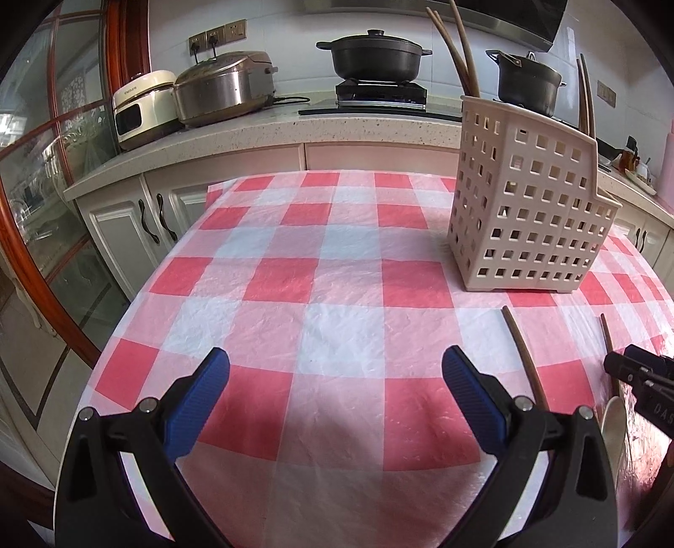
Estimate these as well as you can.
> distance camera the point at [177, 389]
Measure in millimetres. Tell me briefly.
The depth of the point at [177, 389] is 77 millimetres.
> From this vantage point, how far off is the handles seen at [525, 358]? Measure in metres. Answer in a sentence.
Along the camera's viewing axis, the handles seen at [525, 358] is 0.144 metres out.
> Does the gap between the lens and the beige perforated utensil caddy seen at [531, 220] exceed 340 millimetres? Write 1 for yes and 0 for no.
0
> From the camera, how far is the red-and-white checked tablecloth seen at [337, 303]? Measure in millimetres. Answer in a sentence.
The red-and-white checked tablecloth seen at [337, 303] appears at a camera distance of 198 millimetres.
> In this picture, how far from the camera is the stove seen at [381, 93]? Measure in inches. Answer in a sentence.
Measured from the camera, the stove seen at [381, 93] is 19.5 inches away.
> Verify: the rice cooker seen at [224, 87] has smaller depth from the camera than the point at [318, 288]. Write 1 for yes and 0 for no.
0
